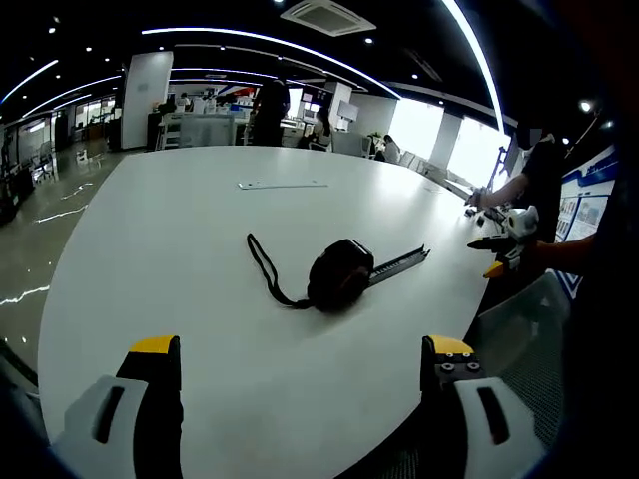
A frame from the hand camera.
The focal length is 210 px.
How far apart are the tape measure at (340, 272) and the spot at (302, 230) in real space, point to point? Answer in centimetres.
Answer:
That's roughly 20 centimetres.
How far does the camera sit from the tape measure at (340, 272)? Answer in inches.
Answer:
It's roughly 9 inches from the lens.
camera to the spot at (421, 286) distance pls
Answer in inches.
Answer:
14 inches, roughly.
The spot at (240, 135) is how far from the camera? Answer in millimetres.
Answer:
I'd say 2906 millimetres.
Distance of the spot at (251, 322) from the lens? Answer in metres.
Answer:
I'd say 0.23 metres.
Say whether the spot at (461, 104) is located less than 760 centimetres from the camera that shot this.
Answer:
Yes.
